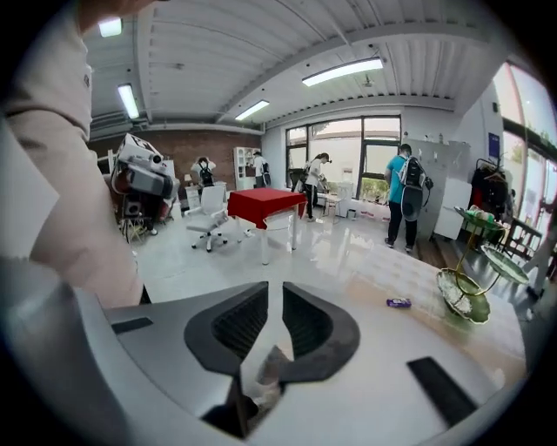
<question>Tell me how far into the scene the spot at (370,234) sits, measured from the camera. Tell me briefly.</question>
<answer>I'd estimate 2.19 m.</answer>
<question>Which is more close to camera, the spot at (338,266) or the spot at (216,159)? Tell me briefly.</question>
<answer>It's the spot at (338,266).</answer>
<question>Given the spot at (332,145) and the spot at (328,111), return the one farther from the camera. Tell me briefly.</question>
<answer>That would be the spot at (332,145).</answer>
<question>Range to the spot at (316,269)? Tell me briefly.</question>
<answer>1.45 m from the camera.</answer>
